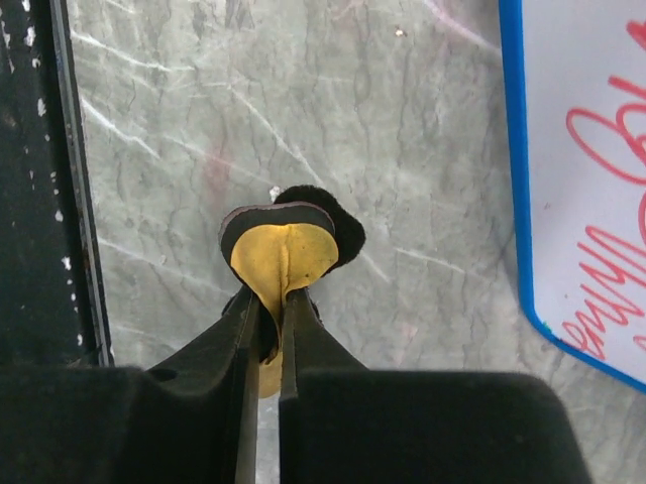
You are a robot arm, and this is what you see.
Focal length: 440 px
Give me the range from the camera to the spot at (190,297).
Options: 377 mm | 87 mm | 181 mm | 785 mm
181 mm
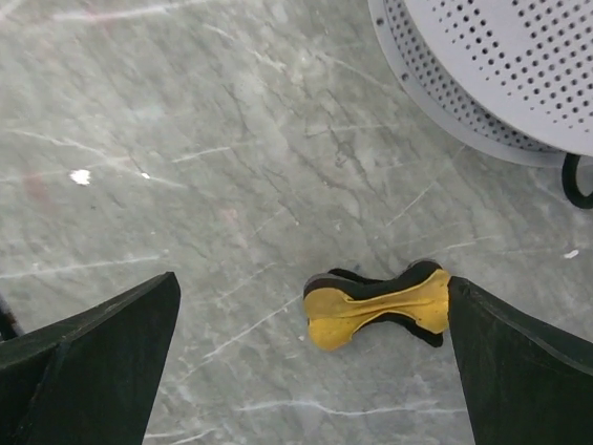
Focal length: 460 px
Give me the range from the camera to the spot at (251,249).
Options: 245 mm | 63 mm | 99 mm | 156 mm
245 mm
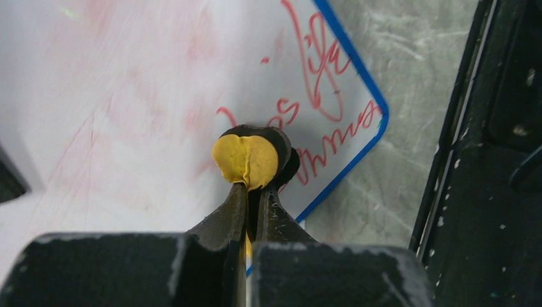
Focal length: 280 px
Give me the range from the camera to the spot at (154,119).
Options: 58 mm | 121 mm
121 mm
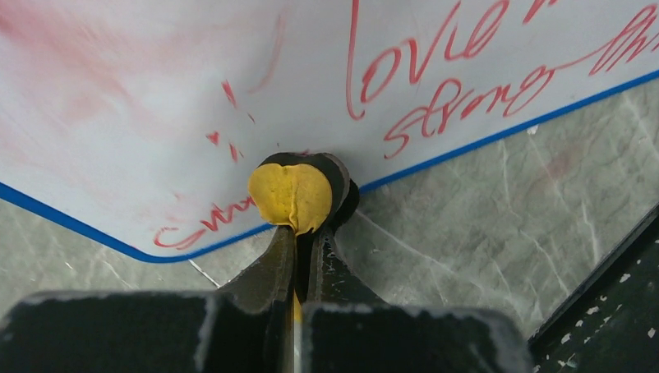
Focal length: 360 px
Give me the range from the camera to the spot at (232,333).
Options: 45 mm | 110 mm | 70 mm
45 mm
